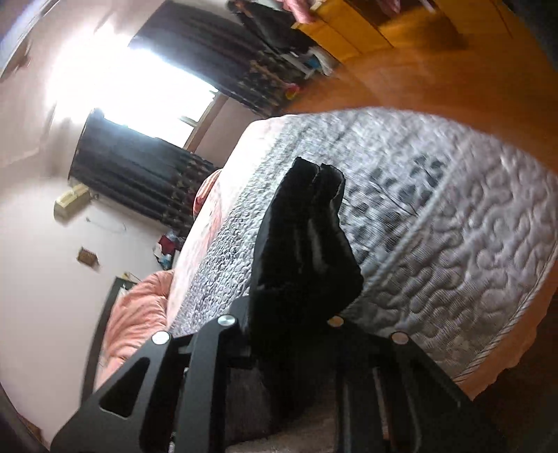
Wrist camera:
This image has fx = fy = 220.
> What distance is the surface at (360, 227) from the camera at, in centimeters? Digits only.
26.0
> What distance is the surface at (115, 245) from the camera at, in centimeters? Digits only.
220.9
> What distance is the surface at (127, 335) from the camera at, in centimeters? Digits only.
96.4
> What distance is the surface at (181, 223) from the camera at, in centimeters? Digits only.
327.3
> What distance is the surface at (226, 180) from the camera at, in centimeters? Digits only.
119.1
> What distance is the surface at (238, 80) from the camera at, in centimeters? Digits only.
256.2
